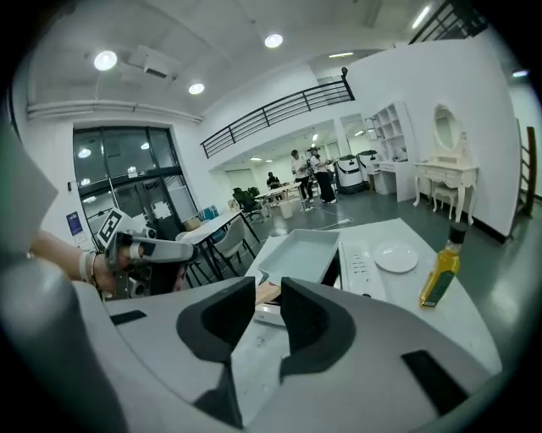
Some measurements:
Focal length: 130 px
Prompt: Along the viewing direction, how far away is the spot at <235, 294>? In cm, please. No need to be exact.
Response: The depth is 8 centimeters.

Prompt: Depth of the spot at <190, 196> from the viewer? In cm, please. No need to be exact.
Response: Maybe 434 centimeters.

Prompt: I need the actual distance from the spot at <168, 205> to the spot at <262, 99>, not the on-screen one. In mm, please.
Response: It comes to 4682 millimeters.

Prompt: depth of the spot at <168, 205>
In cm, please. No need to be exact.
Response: Looks like 353 centimeters.

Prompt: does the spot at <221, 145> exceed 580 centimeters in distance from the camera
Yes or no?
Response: no

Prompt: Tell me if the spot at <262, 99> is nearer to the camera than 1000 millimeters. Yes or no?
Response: no

